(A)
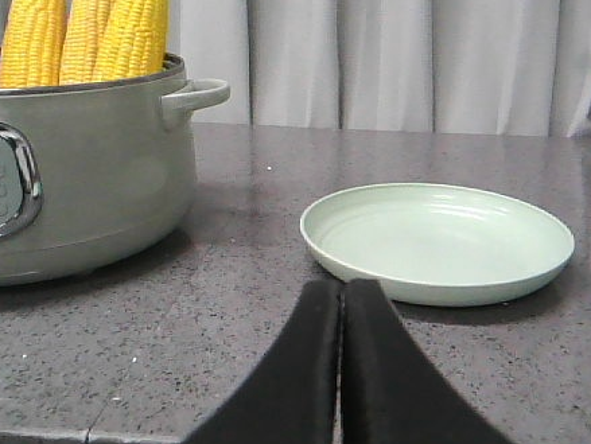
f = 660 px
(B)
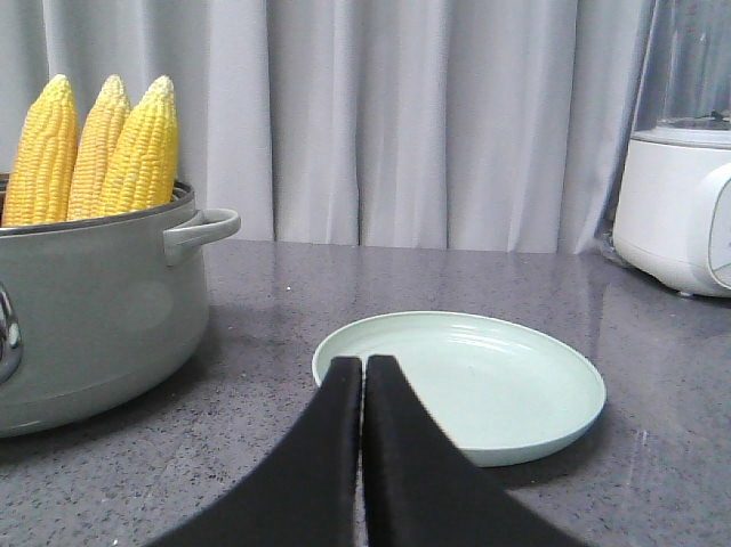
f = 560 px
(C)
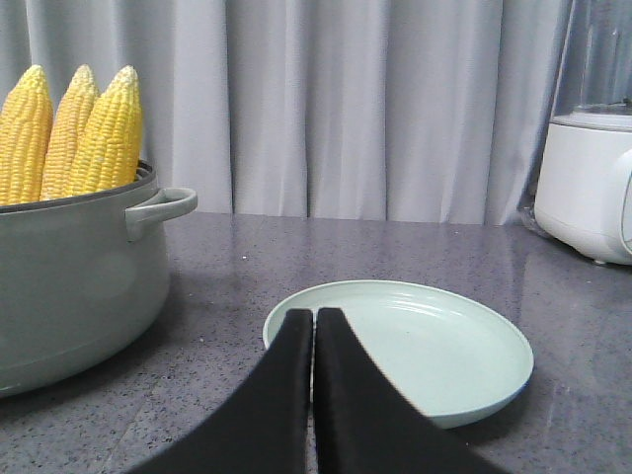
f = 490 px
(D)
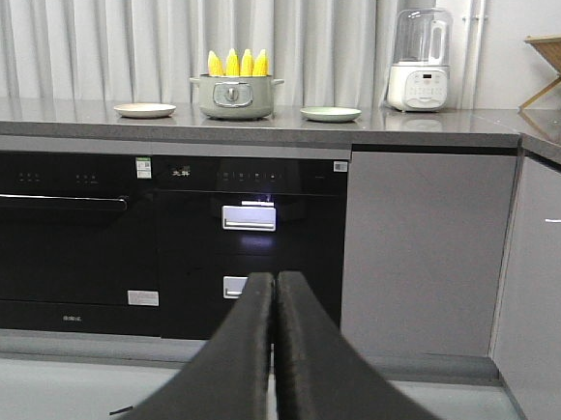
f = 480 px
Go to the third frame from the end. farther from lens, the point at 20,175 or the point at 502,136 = point at 502,136
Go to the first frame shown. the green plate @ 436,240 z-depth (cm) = 51.7
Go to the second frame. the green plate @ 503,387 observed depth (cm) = 41.2
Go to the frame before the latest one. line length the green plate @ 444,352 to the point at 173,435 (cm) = 20.9
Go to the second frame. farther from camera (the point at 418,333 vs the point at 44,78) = point at 44,78
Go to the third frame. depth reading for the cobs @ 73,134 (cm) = 43.2
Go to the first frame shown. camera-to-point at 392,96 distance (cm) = 89.0
